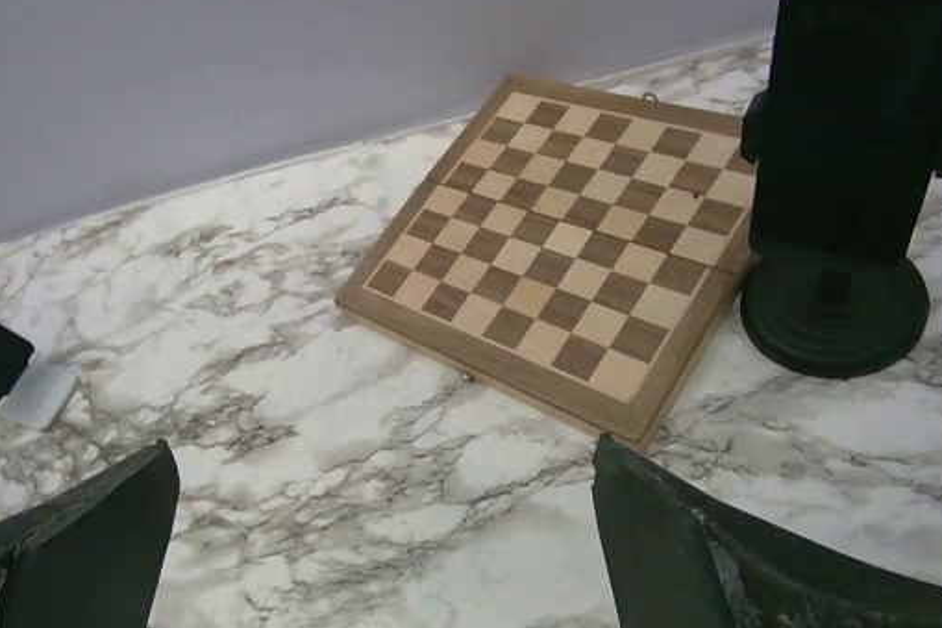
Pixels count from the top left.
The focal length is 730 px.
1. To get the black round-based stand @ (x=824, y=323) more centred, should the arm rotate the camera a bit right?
yes
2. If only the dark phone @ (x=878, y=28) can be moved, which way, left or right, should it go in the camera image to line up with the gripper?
left
